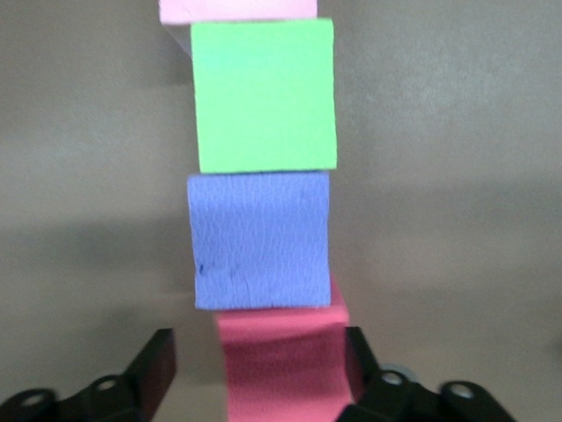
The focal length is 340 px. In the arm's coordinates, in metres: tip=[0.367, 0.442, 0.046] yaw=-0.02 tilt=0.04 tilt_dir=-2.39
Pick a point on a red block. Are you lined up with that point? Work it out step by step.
Red block: pixel (282, 360)
Where the gripper would land: (260, 336)
Error right in the picture ≈ 0.011 m
Error up in the picture ≈ -0.005 m
Picture right, in the arm's axes = (cos(yaw), sin(yaw)) = (cos(-0.02), sin(-0.02)) = (1.000, -0.020)
Picture up, in the arm's axes = (-sin(yaw), cos(yaw)) = (0.020, 1.000)
Move = error right · picture right + error up · picture up = 0.011 · (1.000, -0.020) + (-0.005) · (0.020, 1.000) = (0.011, -0.005) m
Target = tip + move = (0.367, 0.442) + (0.011, -0.005) = (0.378, 0.437) m
Length of the move = √(0.011² + (-0.005)²) = 0.012 m
Lined up (within 0.02 m)? 0.012 < 0.02, so yes
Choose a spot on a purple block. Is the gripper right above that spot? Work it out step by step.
Purple block: pixel (260, 239)
Where the gripper would land: (260, 336)
Error right in the picture ≈ 0.003 m
Error up in the picture ≈ 0.051 m
Picture right, in the arm's axes = (cos(yaw), sin(yaw)) = (cos(-0.02), sin(-0.02)) = (1.000, -0.020)
Picture up, in the arm's axes = (-sin(yaw), cos(yaw)) = (0.020, 1.000)
Move = error right · picture right + error up · picture up = 0.003 · (1.000, -0.020) + 0.051 · (0.020, 1.000) = (0.004, 0.051) m
Target = tip + move = (0.367, 0.442) + (0.004, 0.051) = (0.371, 0.493) m
Length of the move = √(0.004² + 0.051²) = 0.051 m
Lined up (within 0.02 m)? 0.051 ≥ 0.02, so no
